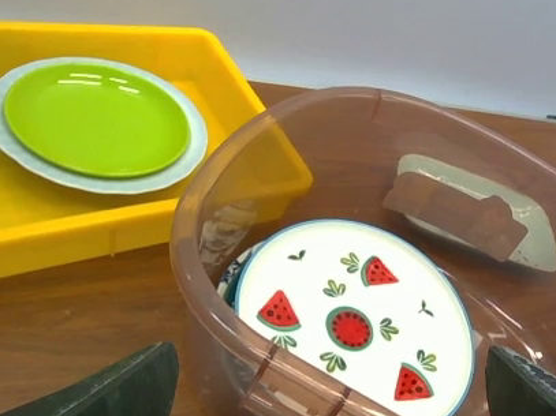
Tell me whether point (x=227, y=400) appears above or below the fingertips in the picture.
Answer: Below
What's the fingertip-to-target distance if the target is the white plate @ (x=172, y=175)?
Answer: 0.376 m
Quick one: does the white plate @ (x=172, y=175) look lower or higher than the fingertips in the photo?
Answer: Higher
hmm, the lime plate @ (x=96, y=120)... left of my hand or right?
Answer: Left
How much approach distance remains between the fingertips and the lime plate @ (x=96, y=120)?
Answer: 0.339 m
